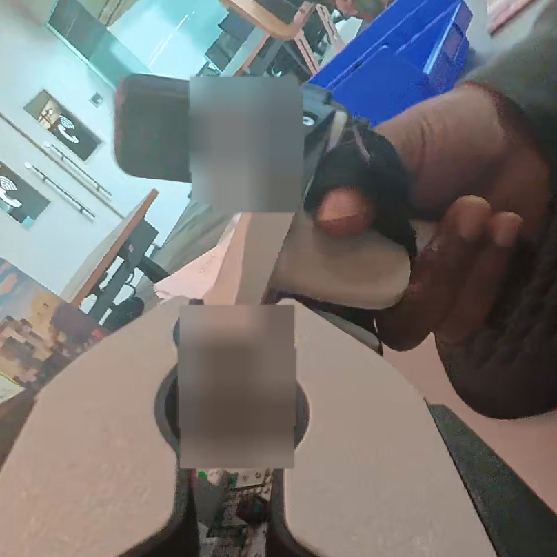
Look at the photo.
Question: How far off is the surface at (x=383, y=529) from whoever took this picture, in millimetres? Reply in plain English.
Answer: The depth of the surface at (x=383, y=529) is 70 millimetres.

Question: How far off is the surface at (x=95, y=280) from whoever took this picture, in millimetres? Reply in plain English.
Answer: The depth of the surface at (x=95, y=280) is 2123 millimetres.

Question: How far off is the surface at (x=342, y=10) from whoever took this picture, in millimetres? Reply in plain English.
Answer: The depth of the surface at (x=342, y=10) is 1102 millimetres.

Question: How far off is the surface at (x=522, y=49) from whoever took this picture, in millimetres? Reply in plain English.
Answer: The depth of the surface at (x=522, y=49) is 258 millimetres.

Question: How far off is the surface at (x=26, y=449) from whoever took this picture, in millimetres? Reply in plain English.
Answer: The depth of the surface at (x=26, y=449) is 78 millimetres.

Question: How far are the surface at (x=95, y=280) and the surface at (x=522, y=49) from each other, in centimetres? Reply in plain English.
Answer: The direct distance between the surface at (x=95, y=280) and the surface at (x=522, y=49) works out to 204.2 centimetres.

